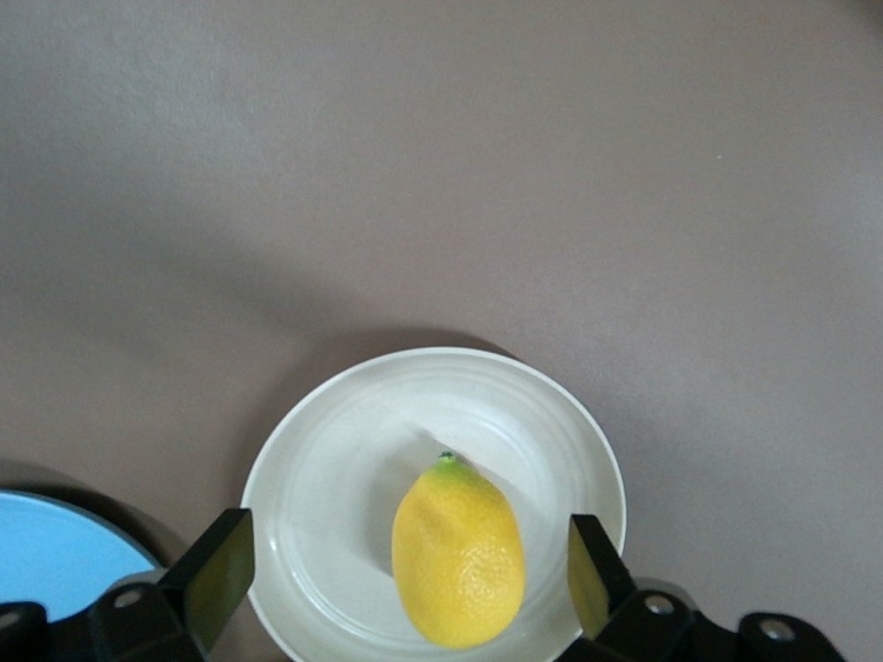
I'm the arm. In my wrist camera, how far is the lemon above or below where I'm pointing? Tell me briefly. Nudge it 4 cm down.
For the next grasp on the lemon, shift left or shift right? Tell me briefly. Hmm, right.
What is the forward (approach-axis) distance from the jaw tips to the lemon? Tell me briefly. 7 cm more.
